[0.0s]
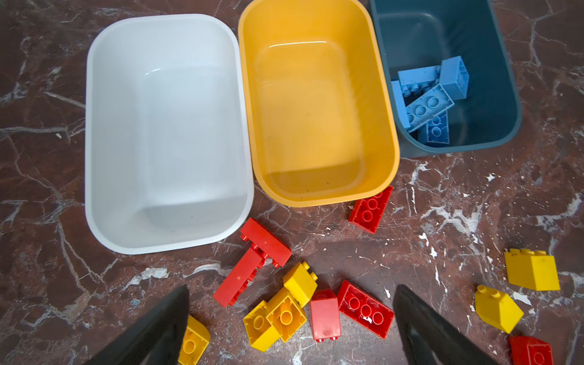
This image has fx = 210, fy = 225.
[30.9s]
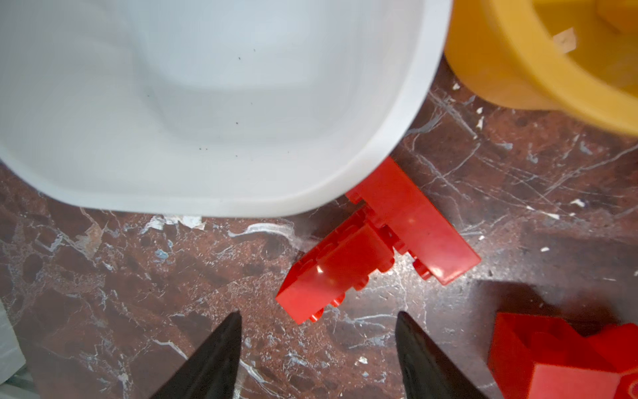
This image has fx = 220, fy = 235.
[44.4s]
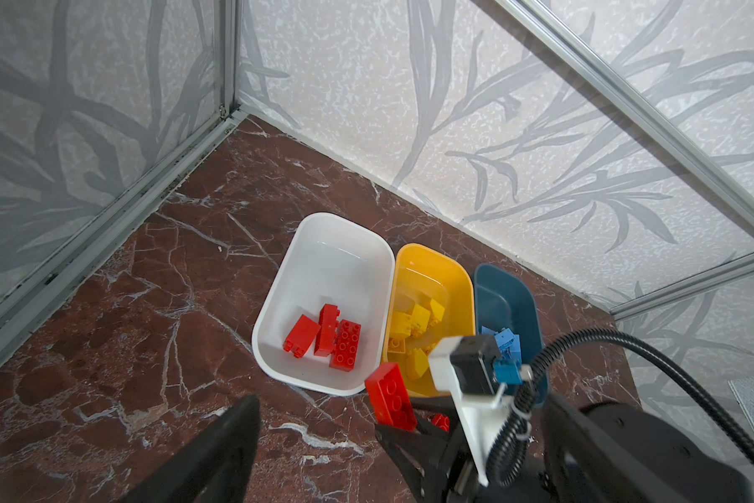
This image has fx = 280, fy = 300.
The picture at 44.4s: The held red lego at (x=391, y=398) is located 19.1 cm from the end effector's fingertips.
